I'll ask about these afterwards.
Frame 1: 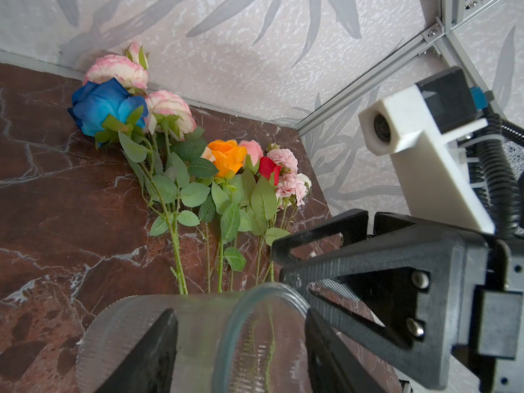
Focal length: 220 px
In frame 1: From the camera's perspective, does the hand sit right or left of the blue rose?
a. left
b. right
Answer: b
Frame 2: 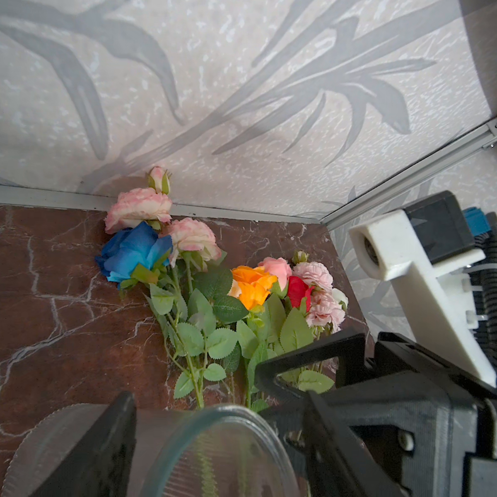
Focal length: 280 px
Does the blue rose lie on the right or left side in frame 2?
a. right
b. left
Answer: b
